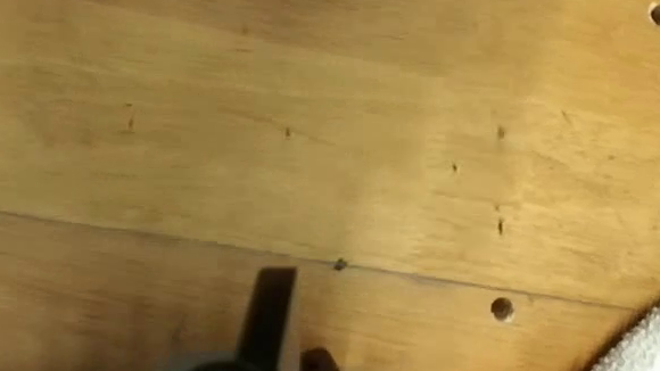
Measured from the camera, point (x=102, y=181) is 297 mm away.
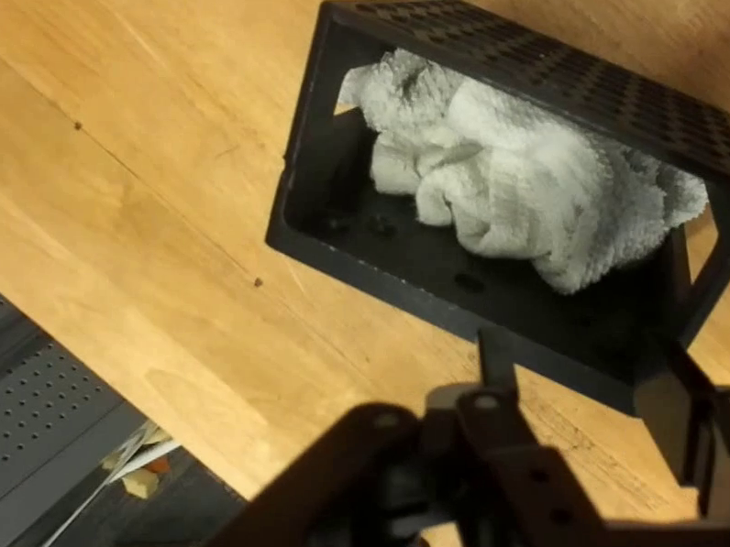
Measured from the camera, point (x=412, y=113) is 233 mm away.
